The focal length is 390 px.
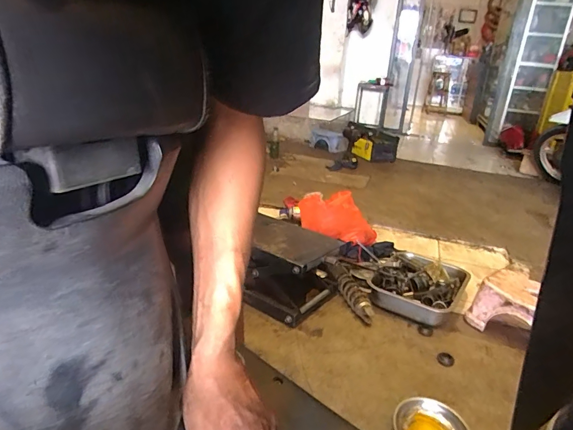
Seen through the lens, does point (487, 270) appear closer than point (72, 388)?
No

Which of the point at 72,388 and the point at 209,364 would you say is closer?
the point at 72,388

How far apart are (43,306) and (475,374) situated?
3.140 feet

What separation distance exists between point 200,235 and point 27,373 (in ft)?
0.59

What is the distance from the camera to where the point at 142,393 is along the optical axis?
11.28 inches

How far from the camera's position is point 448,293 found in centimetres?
116.6

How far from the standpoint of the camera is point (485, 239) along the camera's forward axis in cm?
170.8

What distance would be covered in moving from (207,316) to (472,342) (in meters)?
0.89

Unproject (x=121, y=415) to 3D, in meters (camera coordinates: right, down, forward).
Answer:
(-0.112, 0.137, 0.272)

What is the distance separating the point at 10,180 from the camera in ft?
0.57

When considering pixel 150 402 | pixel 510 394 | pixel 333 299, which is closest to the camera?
pixel 150 402

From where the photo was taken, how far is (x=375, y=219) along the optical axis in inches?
73.00

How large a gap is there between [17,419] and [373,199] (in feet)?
6.59

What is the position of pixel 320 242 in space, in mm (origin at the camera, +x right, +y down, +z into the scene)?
(106, 85, 1182)

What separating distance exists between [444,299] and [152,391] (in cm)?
103.2

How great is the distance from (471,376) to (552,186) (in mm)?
2049

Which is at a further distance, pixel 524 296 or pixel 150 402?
pixel 524 296

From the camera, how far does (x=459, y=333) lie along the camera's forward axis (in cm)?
102.1

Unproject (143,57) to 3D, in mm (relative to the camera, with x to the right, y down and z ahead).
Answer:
(-79, -88, 223)

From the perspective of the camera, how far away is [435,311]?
40.99 inches

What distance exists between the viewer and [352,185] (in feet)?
7.94

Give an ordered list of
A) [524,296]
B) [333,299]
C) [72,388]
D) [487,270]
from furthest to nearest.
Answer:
[487,270] > [333,299] > [524,296] > [72,388]

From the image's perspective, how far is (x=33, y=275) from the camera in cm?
21.2
